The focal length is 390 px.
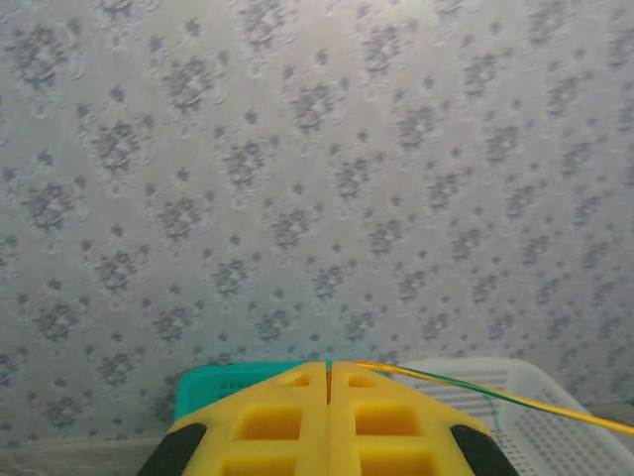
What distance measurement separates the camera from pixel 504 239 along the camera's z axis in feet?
1.68

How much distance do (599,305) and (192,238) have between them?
24.95 inches

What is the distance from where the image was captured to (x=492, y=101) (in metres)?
0.43

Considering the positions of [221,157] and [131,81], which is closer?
[131,81]

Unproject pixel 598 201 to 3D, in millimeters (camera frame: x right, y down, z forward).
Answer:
(380, -51, 528)

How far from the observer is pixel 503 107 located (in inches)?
17.04

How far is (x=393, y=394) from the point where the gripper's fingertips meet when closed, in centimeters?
2.4

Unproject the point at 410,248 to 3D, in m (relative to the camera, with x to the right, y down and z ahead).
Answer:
(0.110, 0.012, 0.481)

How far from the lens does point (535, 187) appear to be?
49.1cm

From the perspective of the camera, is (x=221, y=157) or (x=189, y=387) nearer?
(x=221, y=157)

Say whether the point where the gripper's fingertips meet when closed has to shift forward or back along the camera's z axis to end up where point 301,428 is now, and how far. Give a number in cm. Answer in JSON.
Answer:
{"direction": "back", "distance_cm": 2.9}

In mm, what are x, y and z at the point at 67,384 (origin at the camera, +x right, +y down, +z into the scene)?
(-290, 166, 439)

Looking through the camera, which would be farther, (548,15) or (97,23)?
(548,15)

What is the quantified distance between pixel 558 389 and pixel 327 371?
62.6 centimetres

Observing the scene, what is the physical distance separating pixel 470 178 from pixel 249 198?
0.26 meters

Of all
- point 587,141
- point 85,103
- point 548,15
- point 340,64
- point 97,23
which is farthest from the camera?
point 587,141

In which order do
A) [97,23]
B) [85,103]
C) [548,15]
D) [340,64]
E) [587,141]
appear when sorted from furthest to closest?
[587,141] → [548,15] → [340,64] → [85,103] → [97,23]

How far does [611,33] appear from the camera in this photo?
428 mm

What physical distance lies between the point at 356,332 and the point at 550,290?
1.007ft

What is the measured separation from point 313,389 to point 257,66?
1.111 ft

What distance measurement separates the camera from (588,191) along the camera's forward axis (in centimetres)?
51.6

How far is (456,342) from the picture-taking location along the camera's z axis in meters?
0.57

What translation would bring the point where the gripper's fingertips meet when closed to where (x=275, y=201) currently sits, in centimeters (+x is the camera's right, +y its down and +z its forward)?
(-5.0, -7.4, 31.9)

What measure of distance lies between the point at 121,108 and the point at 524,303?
57.4 cm

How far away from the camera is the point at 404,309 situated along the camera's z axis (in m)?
0.52

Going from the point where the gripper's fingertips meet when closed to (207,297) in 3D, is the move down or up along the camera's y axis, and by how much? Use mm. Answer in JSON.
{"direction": "down", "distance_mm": 32}

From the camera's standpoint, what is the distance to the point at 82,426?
0.47 m
